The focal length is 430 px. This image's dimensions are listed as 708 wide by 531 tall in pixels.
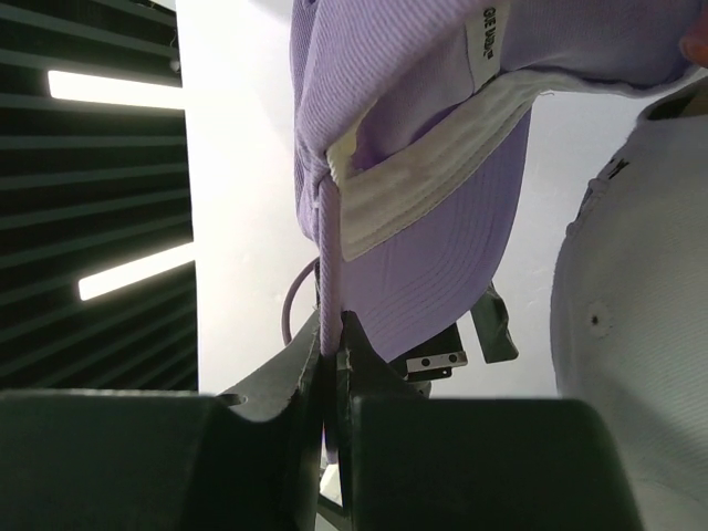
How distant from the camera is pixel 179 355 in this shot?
9.404 ft

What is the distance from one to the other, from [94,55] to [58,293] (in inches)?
43.72

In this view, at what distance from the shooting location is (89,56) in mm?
1942

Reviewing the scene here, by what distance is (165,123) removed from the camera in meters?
2.36

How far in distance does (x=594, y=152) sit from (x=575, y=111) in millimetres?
69

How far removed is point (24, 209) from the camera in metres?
1.78

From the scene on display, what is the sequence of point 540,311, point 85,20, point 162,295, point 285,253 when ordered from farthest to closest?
point 162,295, point 85,20, point 285,253, point 540,311

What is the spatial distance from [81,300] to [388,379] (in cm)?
243.3

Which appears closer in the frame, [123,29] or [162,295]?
[123,29]

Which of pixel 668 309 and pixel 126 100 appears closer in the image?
pixel 668 309

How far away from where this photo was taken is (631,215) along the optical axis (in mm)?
103

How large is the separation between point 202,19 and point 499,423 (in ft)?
3.22

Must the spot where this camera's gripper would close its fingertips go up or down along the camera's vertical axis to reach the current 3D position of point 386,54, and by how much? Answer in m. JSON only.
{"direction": "up", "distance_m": 0.058}

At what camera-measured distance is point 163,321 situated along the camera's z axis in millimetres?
2629

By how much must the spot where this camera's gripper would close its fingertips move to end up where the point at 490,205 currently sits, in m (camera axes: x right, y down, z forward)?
(0.069, -0.048, 0.051)

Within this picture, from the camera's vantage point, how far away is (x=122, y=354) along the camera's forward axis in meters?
2.42

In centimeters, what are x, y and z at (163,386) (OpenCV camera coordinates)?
(-123.3, 73.7, 277.5)

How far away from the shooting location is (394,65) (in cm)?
8.2

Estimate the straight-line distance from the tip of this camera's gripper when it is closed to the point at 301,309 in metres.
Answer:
0.81

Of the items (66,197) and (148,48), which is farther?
(148,48)

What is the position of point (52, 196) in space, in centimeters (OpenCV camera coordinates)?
(-132.4, -33.3, 187.8)

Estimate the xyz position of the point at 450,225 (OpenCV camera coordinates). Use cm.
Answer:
(4.4, -2.2, 19.8)

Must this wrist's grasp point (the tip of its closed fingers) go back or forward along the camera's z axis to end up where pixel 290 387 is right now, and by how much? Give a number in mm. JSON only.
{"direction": "back", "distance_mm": 68}

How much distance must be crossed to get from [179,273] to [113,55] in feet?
4.11

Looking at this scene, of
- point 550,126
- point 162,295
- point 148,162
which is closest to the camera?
point 550,126

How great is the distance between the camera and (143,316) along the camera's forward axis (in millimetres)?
2523

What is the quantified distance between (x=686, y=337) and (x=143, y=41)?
2590 mm
